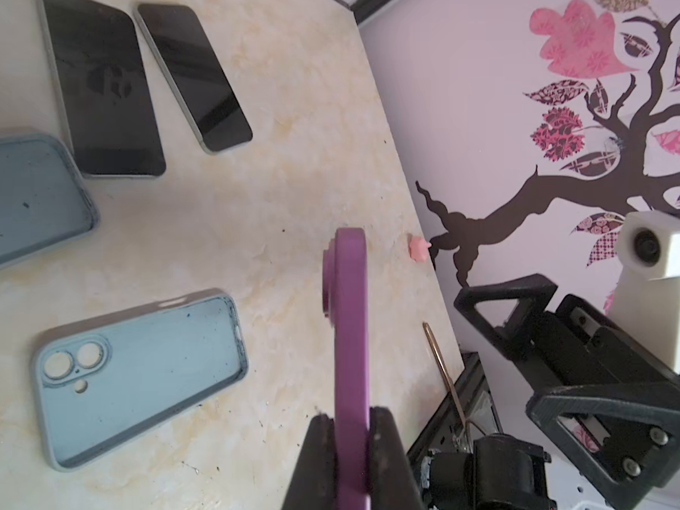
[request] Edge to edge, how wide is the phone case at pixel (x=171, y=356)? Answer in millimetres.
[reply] Probably around 75 mm.
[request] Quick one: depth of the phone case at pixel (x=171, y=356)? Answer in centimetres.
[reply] Somewhere near 29.8 cm.
